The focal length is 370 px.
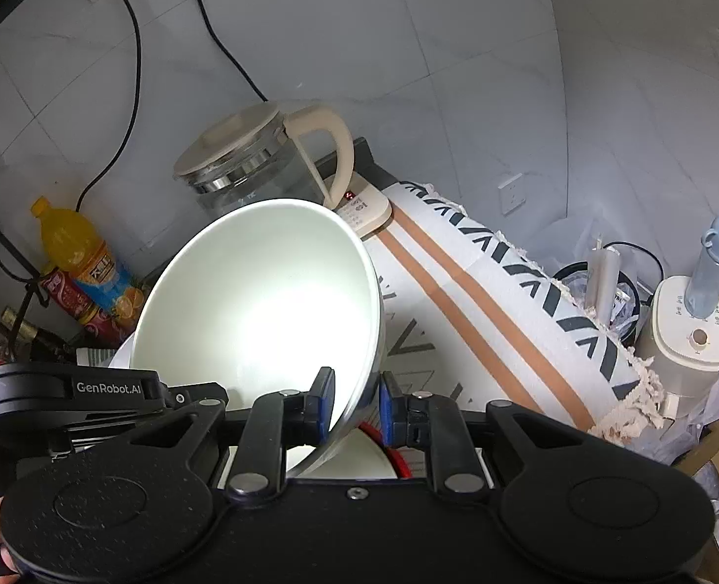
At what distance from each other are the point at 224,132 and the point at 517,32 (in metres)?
0.62

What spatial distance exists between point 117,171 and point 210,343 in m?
0.41

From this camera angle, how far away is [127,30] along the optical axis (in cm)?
31.5

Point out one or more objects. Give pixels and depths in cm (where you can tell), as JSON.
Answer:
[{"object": "pale green bowl", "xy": [259, 314], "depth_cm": 20.0}, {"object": "white appliance", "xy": [692, 343]}]

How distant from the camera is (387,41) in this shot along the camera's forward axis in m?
0.49

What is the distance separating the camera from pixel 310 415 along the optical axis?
9.7cm

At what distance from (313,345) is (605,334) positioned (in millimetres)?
264

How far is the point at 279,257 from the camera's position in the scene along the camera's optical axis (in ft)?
0.61

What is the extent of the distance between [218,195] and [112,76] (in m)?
0.26

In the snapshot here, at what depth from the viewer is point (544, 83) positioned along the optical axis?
66.3cm

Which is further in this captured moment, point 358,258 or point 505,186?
point 505,186

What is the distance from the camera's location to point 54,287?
1.346 feet

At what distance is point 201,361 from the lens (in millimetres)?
190

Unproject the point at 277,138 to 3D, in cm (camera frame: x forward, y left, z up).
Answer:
(37.1, 9.0, 16.9)

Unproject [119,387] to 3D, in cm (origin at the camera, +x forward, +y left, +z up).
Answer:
(12.0, 9.5, -3.8)

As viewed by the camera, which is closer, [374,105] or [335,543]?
[335,543]

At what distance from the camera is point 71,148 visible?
369 millimetres

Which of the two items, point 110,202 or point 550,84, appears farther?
point 550,84
